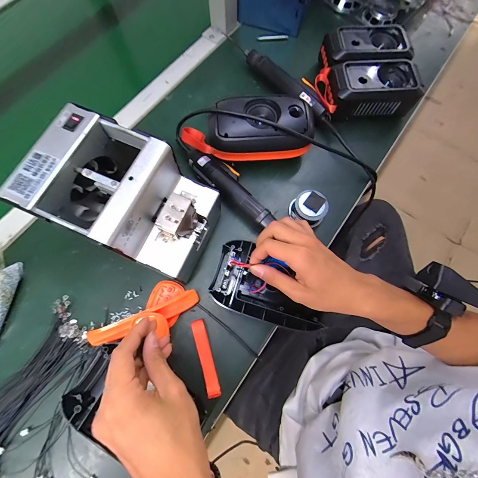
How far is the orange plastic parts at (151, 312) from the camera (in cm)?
32.6
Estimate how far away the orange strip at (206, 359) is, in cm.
32.4
